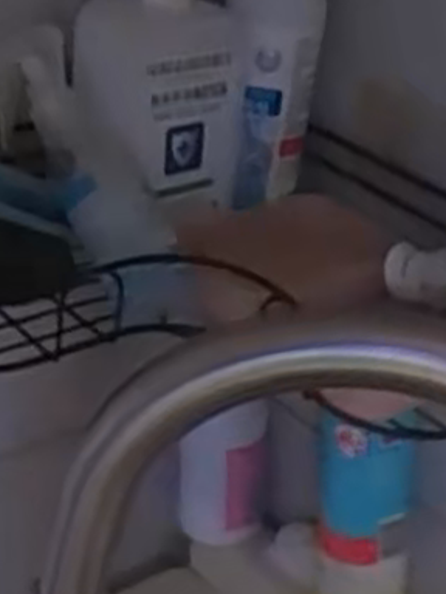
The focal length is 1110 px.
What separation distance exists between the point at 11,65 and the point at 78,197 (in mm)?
83

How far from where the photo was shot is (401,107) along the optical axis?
2.021 ft

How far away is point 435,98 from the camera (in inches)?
23.93

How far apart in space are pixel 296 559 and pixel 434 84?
13.44 inches

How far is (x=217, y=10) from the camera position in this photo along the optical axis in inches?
23.42

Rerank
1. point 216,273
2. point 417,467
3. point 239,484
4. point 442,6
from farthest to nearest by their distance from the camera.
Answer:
point 239,484
point 417,467
point 442,6
point 216,273

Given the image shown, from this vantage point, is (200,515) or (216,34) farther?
(200,515)

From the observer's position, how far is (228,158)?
622 millimetres

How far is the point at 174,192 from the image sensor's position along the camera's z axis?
608 mm

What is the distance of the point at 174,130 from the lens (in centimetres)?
58.9

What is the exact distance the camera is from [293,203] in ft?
2.126

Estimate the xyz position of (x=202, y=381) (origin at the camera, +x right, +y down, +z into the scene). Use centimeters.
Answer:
(-0.7, 2.9, 37.4)

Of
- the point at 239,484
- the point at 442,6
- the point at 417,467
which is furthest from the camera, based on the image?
the point at 239,484

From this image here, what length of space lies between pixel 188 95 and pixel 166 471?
291mm

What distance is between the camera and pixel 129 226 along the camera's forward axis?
1.757ft

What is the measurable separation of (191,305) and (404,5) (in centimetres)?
20.0

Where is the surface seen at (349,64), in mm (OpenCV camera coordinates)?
(70, -128, 623)

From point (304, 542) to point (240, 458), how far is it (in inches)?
2.86

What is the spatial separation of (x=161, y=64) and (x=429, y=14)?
0.148 meters

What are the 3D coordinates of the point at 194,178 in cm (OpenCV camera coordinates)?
(-1.6, -6.4, 61.4)

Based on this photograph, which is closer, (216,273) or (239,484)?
(216,273)

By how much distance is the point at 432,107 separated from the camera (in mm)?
610

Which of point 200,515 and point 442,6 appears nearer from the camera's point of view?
point 442,6
